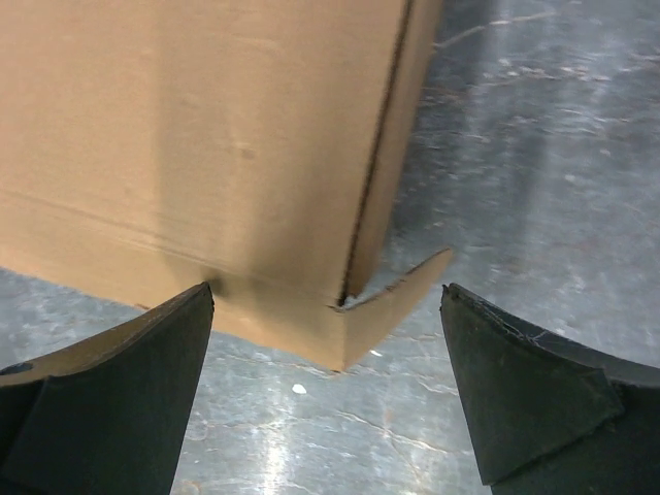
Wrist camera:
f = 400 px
[request] How far away does pixel column 519, row 298 sit from the point where this was shot (centimetres)? Roughly is fine. Just the number.
[reply] 19
[request] Is pixel column 494, row 35 nearer than 8 centimeters to the camera or not?
[reply] no
[request] Of the two, pixel column 203, row 392 and pixel column 319, row 107, which one is farther back?
[reply] pixel column 203, row 392
[request] In this image, is pixel column 311, row 143 over 7 centimeters away from the camera?
[reply] yes
[request] Has pixel column 351, row 156 got more than 20 centimeters of space between it and the camera?
[reply] no
